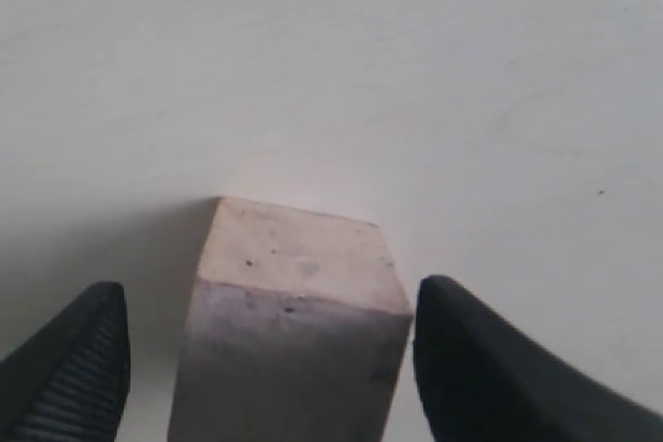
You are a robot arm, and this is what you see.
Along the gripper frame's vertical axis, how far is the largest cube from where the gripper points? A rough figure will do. 0.01m up
